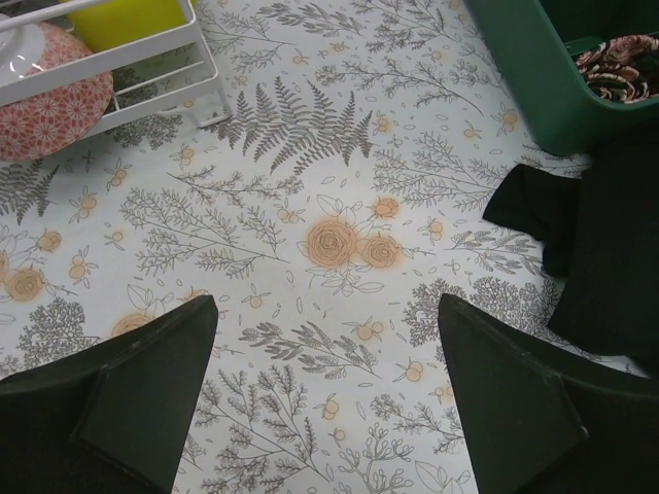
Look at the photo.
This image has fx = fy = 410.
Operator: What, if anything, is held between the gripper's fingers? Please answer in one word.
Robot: Nothing
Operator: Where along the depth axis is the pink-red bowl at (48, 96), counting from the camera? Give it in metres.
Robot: 0.271 m
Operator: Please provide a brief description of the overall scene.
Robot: The photograph looks down on a surface covered with a pale cloth printed with leaves, branches and orange flowers. Various household items are placed around its edges, including a white rack with dishware, a bin and some dark fabric. The middle of the surface is clear, and two dark gripper fingers extend into view from the bottom.
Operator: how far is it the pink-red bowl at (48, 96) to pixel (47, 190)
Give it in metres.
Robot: 0.110 m
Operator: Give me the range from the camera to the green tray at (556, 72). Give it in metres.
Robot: 0.300 m
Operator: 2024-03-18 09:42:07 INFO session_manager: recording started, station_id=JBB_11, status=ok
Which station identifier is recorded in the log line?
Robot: JBB_11
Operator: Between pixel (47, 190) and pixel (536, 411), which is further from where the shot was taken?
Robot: Pixel (47, 190)
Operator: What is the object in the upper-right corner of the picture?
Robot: A green container
